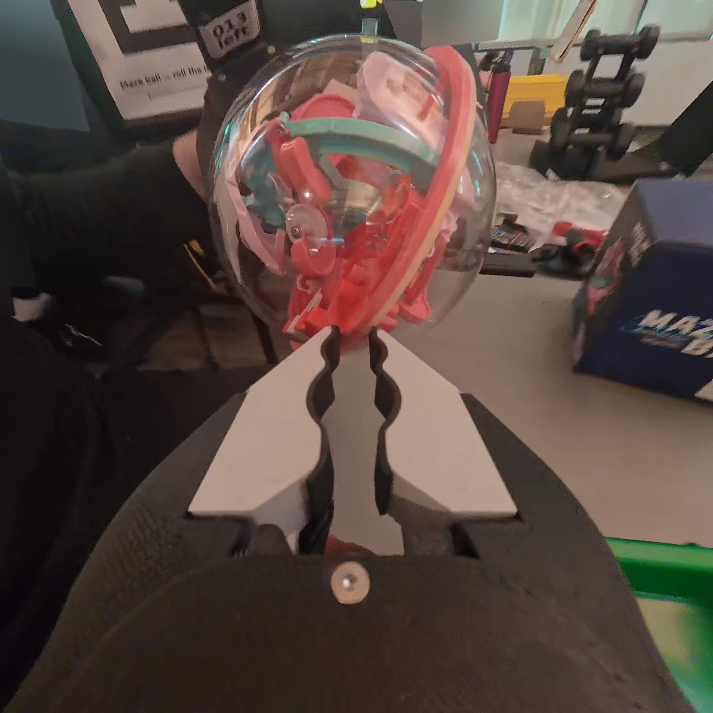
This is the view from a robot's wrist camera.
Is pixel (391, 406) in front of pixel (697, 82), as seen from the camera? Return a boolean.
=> true
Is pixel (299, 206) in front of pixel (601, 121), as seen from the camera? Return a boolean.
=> true
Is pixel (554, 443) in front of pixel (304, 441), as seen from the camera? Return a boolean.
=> false
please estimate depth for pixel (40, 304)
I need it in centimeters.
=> approximately 39 cm
